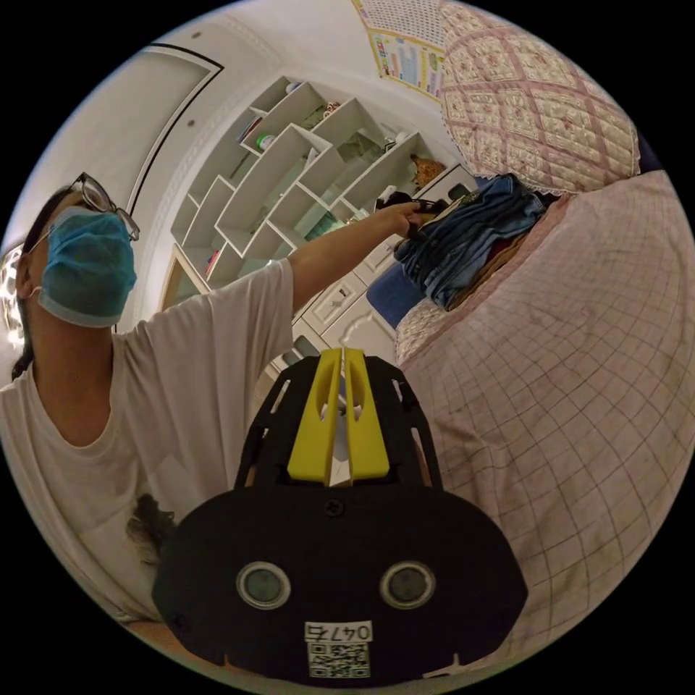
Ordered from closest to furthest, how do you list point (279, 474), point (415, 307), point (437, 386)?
point (279, 474), point (437, 386), point (415, 307)

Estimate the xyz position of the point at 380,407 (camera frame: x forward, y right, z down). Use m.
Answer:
(0.082, 0.012, 0.022)

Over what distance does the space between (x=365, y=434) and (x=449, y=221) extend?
71.6 centimetres

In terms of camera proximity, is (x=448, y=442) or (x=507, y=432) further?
(x=448, y=442)

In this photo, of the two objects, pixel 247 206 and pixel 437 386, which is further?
pixel 247 206

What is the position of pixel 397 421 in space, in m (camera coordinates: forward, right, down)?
(0.076, 0.019, 0.027)

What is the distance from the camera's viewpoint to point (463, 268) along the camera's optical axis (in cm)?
56.9

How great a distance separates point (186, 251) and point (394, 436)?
3.02 metres

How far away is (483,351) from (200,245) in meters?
3.17

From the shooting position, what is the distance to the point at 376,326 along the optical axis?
1598 millimetres

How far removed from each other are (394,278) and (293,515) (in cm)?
110.8

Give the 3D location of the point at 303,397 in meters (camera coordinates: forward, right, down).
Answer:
(0.085, -0.020, 0.019)

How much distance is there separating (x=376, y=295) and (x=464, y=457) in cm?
103.6

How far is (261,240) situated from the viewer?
1.68 m

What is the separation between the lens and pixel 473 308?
0.43m

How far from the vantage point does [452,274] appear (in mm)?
595

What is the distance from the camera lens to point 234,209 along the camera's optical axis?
1.63 metres

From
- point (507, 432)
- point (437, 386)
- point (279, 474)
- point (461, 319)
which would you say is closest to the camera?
point (279, 474)

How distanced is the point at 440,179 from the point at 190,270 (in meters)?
2.71

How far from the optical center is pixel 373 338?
164.5cm

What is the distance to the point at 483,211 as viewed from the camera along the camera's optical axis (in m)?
0.46

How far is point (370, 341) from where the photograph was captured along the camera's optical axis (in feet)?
5.45

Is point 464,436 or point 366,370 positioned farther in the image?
point 464,436
